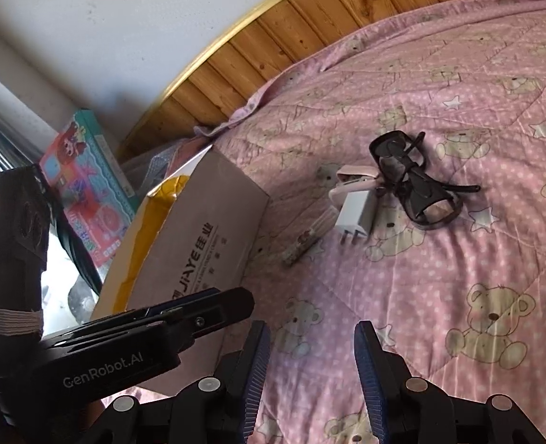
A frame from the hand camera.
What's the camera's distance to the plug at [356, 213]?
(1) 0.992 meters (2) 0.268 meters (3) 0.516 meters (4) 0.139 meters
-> 2
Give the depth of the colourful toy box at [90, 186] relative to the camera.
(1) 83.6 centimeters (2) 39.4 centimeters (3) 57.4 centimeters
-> 1
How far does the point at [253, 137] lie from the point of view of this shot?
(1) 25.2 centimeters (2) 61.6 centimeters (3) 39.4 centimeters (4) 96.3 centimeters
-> 2
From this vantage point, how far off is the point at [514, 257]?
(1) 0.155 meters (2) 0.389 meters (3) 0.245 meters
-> 1
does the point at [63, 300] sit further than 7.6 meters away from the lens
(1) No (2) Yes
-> 1
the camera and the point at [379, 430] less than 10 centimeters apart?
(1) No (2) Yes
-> 2
